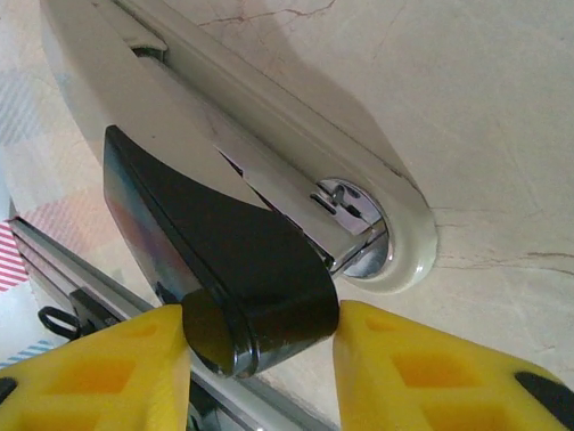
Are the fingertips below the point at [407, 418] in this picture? No.
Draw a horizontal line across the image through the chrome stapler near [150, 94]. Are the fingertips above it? No.
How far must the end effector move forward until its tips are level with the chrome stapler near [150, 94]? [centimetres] 4.8 centimetres.
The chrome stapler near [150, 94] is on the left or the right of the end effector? Left.
